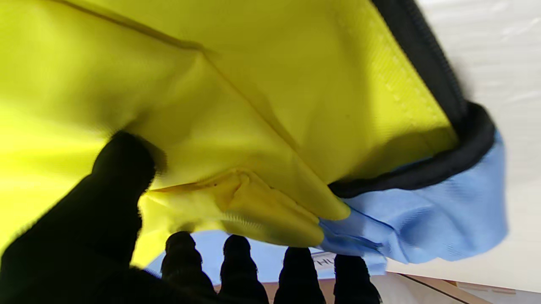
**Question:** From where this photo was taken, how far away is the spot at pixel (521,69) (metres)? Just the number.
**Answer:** 0.080

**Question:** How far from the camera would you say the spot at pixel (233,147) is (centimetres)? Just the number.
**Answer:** 9.6

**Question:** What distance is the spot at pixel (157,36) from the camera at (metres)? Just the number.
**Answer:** 0.072

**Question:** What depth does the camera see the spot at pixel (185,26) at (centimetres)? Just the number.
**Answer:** 7.0

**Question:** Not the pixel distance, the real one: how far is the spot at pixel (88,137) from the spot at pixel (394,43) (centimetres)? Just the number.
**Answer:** 11.5

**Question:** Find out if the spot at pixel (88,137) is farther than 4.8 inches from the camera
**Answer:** no

